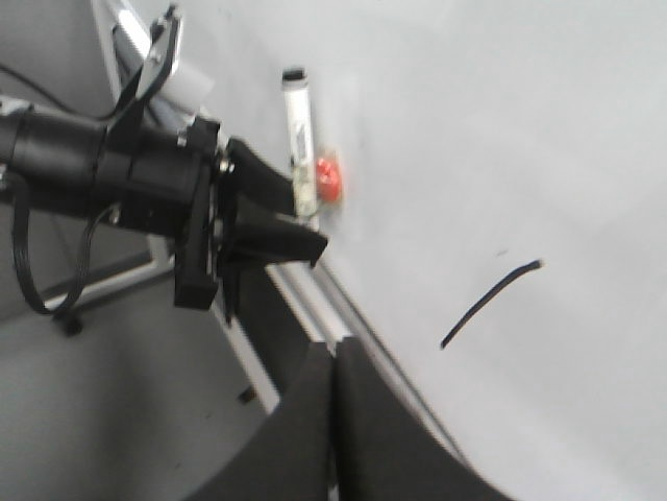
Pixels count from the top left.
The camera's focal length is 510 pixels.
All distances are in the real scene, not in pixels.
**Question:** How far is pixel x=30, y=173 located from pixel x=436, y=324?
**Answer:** That's roughly 22.6 centimetres.

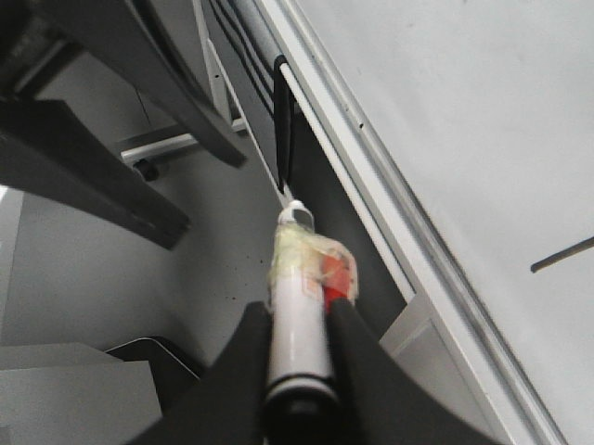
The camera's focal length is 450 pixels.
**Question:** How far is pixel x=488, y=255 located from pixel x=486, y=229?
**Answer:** That's roughly 1.6 centimetres.

